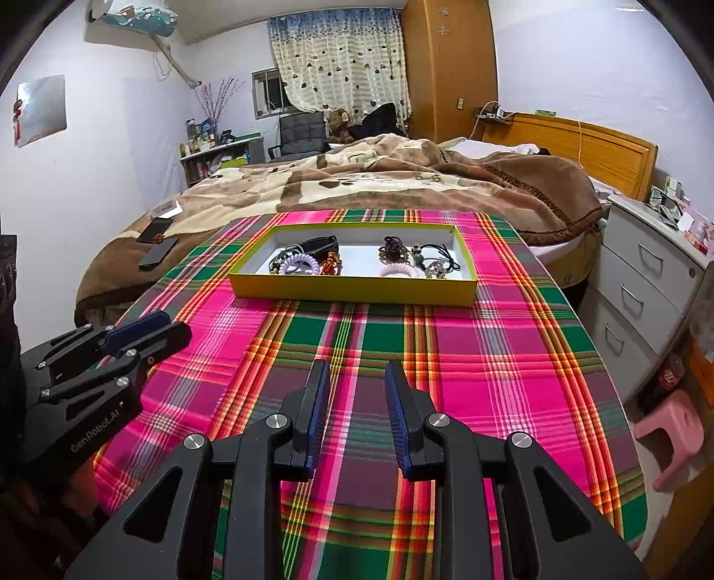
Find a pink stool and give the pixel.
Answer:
[670,428]

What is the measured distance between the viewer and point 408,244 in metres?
0.395

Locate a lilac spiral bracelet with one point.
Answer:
(296, 259)

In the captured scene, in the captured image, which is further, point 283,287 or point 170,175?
point 170,175

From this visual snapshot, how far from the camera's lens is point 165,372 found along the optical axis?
222 mm

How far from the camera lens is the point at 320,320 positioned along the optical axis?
0.276 m

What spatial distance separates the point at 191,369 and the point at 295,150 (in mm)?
2556

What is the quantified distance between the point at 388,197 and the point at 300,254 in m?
0.530

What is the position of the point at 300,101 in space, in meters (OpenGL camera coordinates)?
(-0.530, 1.913, -2.110)

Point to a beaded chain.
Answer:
[435,269]

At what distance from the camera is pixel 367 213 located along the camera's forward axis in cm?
52.2

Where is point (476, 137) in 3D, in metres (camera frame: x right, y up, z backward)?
(0.940, 1.258, -1.706)

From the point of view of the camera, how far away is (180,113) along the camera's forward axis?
179.3cm

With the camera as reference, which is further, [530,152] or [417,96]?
[417,96]

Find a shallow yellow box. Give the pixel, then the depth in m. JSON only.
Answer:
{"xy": [353, 292], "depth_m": 0.287}

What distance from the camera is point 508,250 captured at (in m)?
0.378

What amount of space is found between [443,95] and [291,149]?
1460mm

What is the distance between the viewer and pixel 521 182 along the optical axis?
0.790 meters

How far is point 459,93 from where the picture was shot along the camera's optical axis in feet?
5.015

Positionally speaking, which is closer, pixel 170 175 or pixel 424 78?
pixel 424 78

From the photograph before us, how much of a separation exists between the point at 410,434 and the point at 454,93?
227.8 centimetres
